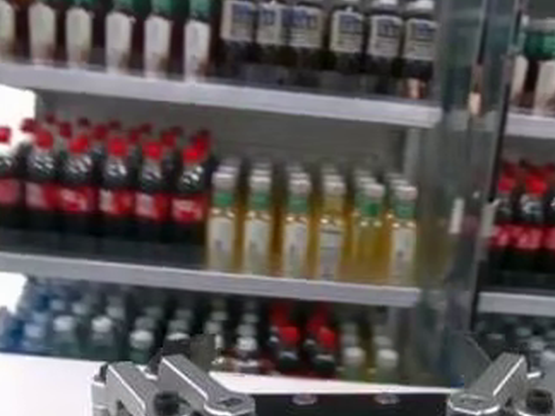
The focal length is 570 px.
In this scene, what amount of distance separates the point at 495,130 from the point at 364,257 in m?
0.350

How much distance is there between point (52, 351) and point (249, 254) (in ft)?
1.423

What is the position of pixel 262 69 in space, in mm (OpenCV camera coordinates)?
(-27, -267, 1092)

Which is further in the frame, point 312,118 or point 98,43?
point 312,118

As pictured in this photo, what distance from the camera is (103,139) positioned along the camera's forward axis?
45.65 inches

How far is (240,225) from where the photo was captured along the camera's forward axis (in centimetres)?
111.8

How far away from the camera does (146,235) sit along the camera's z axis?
1.113m

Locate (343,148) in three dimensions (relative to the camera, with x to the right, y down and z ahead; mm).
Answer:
(166, -149, 1407)

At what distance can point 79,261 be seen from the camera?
108.7cm

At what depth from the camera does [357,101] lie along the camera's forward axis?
1044 millimetres

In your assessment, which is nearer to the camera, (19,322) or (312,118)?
(19,322)

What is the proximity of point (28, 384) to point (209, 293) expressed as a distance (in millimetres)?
818

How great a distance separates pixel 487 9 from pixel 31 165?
0.866 meters

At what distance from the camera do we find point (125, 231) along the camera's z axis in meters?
1.112

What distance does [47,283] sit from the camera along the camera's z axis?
135.1 cm

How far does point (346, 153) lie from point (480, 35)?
52.6 centimetres

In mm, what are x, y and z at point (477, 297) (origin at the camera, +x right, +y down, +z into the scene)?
(365, 163, 1019)

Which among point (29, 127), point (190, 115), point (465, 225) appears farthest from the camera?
point (190, 115)

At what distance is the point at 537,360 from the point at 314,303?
1.597 ft

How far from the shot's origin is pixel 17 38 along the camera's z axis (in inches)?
42.47

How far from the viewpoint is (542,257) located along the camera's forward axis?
3.707ft

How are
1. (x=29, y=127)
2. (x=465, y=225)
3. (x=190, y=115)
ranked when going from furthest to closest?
(x=190, y=115) → (x=29, y=127) → (x=465, y=225)

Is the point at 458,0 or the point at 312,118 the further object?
the point at 312,118
